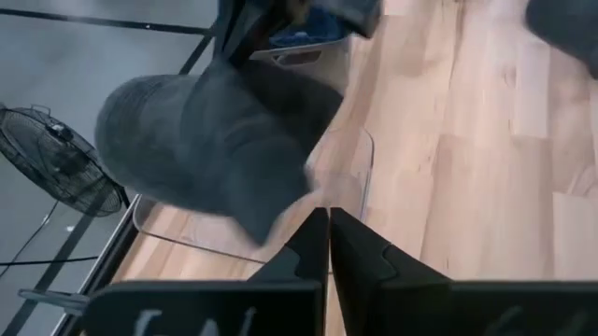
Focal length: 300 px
How far off is the point at [126, 70] from whoever took this picture? Give it in centimetres. Format: JSON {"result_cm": 207.5}
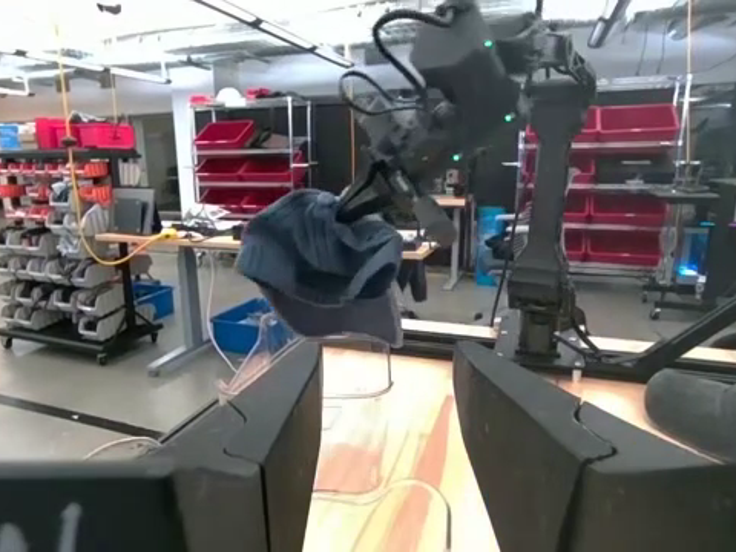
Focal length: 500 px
How far off is the point at [657, 278] from whoever took this picture? Give it in centimetres. Format: JSON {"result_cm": 387.3}
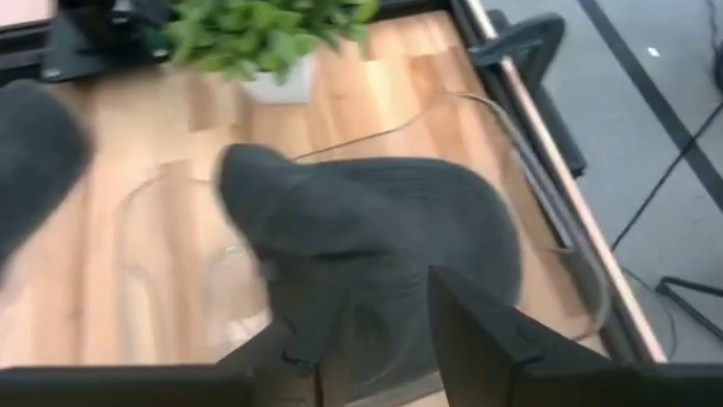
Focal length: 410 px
How far off is the point at [34, 342] from whoever took this picture? Give it in centimetres. Format: JSON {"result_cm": 31.0}
